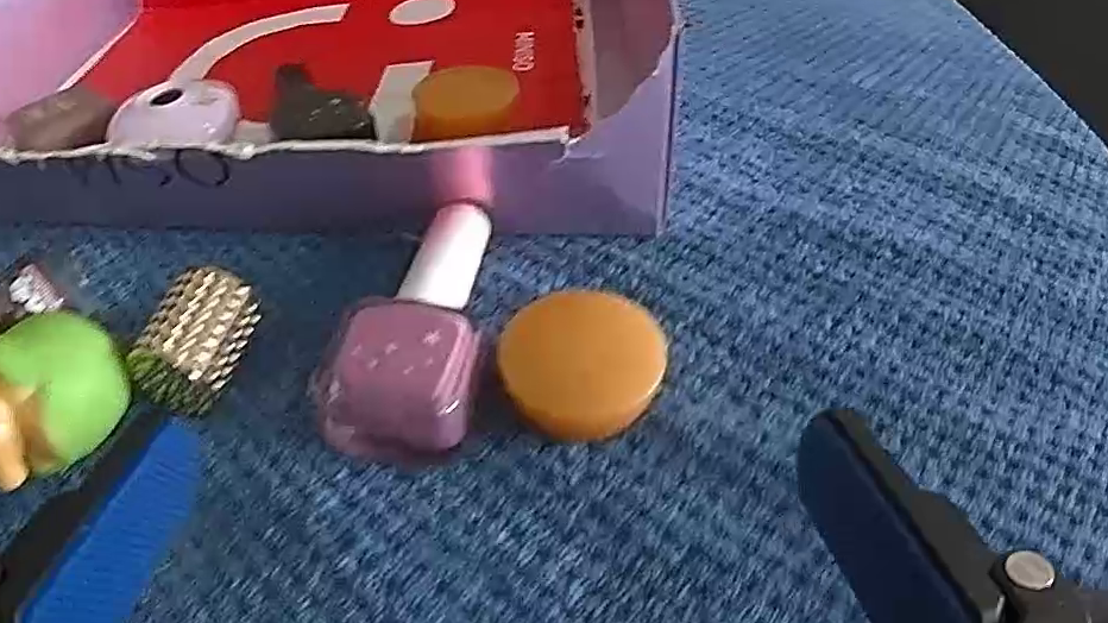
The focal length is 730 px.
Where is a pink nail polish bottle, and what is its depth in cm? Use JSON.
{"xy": [390, 386], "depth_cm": 15.5}
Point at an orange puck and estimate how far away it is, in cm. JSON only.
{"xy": [583, 359], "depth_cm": 16.0}
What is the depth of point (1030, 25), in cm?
109.0
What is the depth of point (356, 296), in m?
0.20
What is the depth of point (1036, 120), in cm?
26.5
